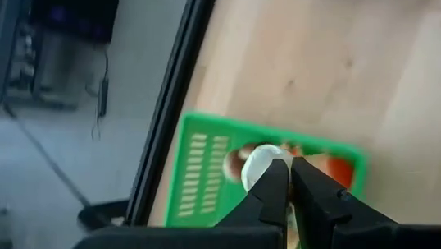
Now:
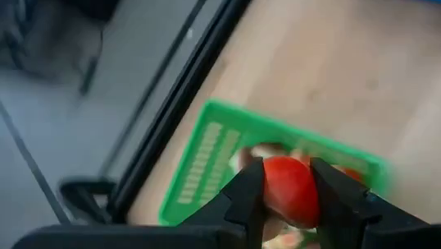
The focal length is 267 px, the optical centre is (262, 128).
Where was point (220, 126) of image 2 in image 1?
[204, 137]
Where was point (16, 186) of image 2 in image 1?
[64, 211]
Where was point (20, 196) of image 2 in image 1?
[70, 220]
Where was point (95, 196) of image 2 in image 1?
[112, 219]
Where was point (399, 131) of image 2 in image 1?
[383, 106]
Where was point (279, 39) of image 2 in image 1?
[250, 33]
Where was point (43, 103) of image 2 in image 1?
[69, 131]
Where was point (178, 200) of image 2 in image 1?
[179, 214]
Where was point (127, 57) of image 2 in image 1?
[134, 72]
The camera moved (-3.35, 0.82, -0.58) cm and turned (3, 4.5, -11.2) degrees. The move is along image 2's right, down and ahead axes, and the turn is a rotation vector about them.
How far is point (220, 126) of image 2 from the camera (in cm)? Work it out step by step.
In image 1: (204, 137)
Lens distortion: small
Corrected for the turn = (204, 137) rotated by (-3, -4.5, 11.2) degrees = (180, 137)
Shift in x = 180 − 220 = -40 px
Pixels from centre = 180 − 262 = -82 px
Depth = (focal length × move right − pixels from centre × move ahead) / shift = (267 × (-3.35) − (-82) × (-0.58)) / (-40) = (-894.45 − 47.56) / (-40) = -942.01 / (-40) = 23.6 cm
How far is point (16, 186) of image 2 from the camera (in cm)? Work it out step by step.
In image 1: (64, 211)
Lens distortion: small
Corrected for the turn = (64, 211) rotated by (-3, -4.5, 11.2) degrees = (11, 187)
Shift in x = 11 − 16 = -5 px, too small to triangulate
Estimated depth ≈ 204.4 cm
